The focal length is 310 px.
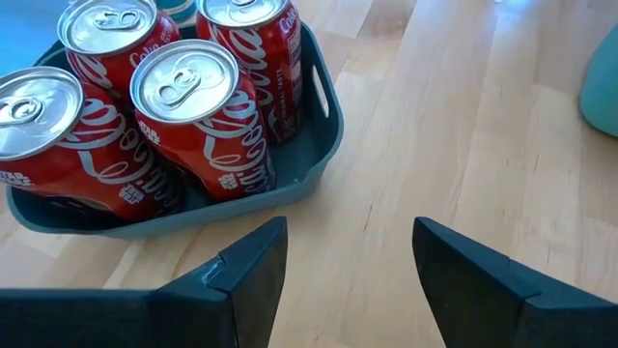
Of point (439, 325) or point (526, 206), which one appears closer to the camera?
point (439, 325)

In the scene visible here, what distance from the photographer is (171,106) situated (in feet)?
0.50

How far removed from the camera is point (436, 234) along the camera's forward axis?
8.7cm

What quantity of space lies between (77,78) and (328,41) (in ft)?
0.81

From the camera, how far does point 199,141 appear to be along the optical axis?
0.523 ft

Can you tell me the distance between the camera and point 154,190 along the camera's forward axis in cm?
21.1

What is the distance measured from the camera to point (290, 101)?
0.24m

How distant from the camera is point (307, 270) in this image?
0.782 feet

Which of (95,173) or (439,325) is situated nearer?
(439,325)

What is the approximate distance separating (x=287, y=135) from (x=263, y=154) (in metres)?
0.07

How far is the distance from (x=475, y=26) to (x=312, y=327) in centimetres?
35.6

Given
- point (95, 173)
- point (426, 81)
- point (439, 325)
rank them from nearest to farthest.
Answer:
point (439, 325) → point (95, 173) → point (426, 81)

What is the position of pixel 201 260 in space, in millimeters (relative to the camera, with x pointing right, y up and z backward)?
(-86, -64, -241)

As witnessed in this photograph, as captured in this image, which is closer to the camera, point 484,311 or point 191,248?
point 484,311

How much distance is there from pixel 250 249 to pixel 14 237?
283mm

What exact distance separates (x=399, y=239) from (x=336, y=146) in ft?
0.34

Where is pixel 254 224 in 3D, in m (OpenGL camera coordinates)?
(-0.046, -0.038, -0.253)

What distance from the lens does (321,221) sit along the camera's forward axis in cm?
25.4

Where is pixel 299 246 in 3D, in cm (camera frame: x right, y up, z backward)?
(-0.9, -5.5, -24.5)

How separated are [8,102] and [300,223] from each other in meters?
0.19

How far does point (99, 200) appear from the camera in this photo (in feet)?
0.59

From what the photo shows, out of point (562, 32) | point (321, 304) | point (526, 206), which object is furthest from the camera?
point (562, 32)

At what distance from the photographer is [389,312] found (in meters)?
0.23
